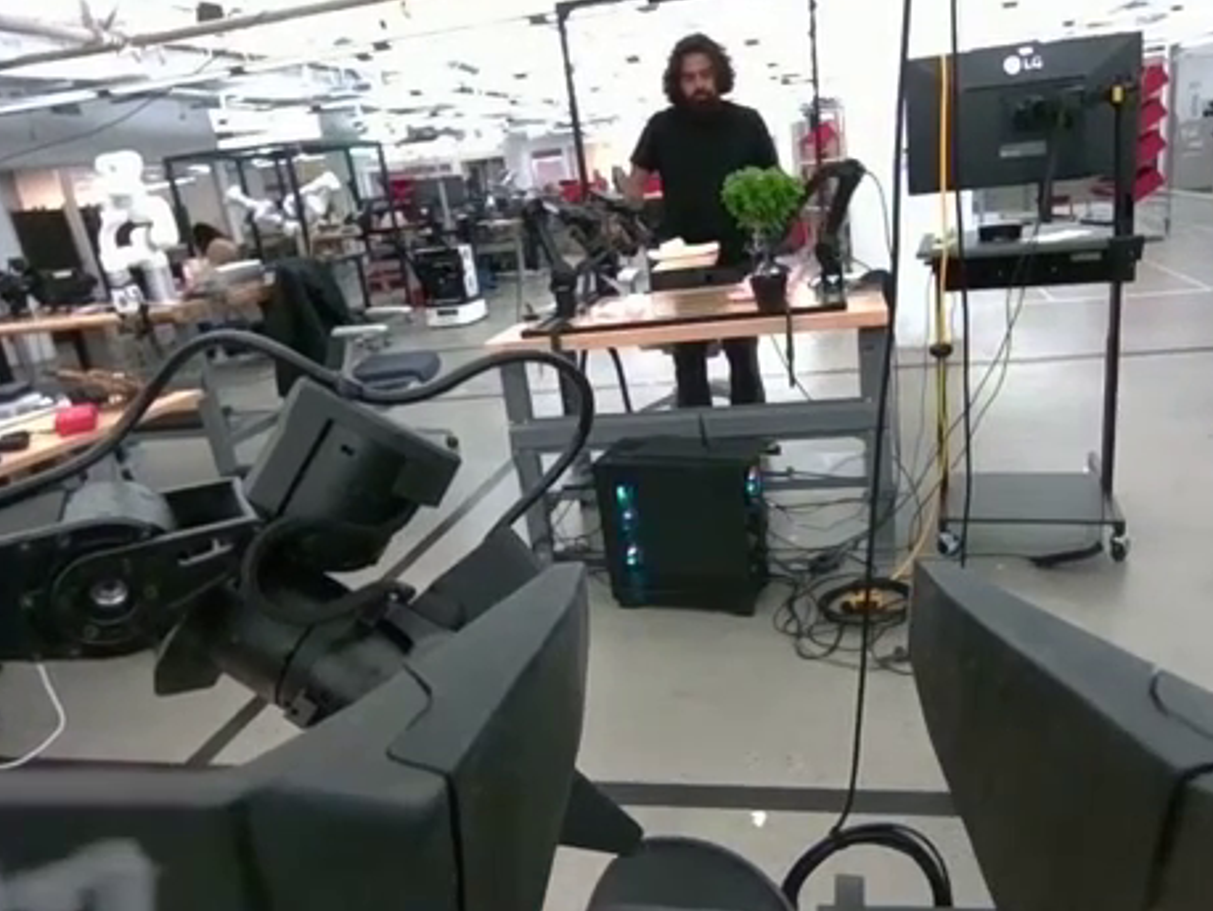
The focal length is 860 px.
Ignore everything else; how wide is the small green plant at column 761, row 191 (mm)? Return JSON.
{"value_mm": 207}
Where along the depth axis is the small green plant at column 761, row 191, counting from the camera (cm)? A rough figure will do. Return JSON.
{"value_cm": 248}
